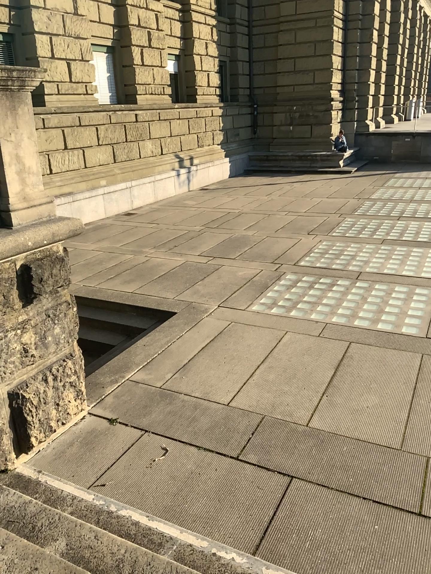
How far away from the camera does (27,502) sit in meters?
2.99

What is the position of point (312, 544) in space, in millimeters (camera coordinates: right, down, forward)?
(593, 1608, 2900)

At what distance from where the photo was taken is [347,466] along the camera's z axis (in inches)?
139

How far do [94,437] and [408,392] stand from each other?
2.78m

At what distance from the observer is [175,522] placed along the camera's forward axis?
3.09 metres

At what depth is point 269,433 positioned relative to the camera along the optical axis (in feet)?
12.8

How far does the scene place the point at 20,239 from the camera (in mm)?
3316

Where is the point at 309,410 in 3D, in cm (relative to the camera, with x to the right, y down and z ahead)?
(83, 113, 415)

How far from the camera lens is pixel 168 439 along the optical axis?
390cm

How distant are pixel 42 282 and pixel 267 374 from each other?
2.33 metres

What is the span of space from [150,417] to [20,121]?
2602 millimetres

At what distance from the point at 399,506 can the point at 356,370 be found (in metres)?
1.69

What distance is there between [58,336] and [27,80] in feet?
6.25

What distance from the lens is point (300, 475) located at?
11.3 feet

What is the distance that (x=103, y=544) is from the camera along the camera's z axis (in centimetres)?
263

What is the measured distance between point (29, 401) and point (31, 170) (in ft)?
5.69

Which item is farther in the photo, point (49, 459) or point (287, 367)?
point (287, 367)

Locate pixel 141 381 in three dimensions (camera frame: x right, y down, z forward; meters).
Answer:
(-0.74, 1.01, 4.81)

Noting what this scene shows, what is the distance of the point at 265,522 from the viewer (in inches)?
120
